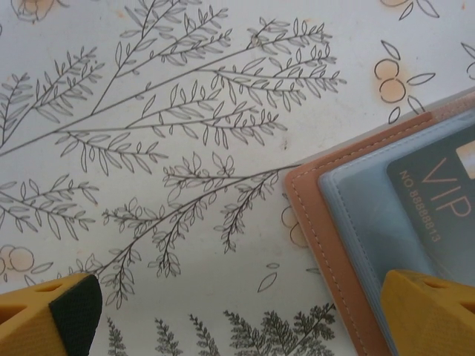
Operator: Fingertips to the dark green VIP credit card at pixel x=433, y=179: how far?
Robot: 7.3cm
